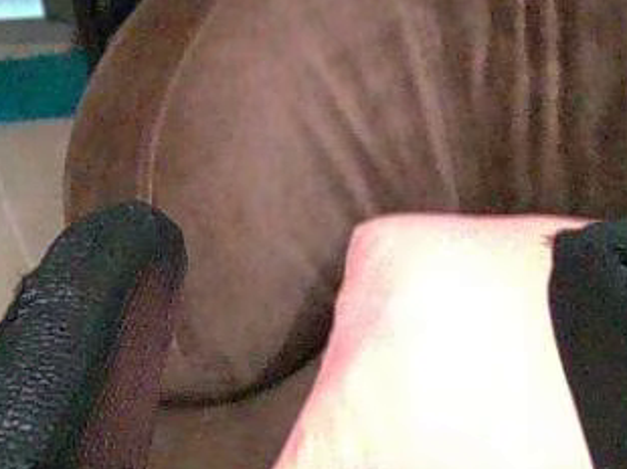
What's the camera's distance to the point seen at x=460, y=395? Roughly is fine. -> approximately 467 millimetres
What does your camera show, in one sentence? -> It shows a bright pinkish-white object between black gripper fingers, in front of brown, plush-looking upholstery.
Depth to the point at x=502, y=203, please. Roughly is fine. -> approximately 690 millimetres
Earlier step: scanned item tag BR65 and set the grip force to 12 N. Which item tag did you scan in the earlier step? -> The item tag I scanned was BR65.
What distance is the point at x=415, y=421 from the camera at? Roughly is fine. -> approximately 464 millimetres
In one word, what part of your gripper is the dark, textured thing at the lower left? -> Finger
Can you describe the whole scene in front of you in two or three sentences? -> A brown, soft-looking upholstered surface with folds and a curved, seamed edge fills most of the view. In front of it is a very bright, pinkish-white object, with black gripper fingers at the left and right edges. A bit of pale floor and a teal patch show at the upper left.
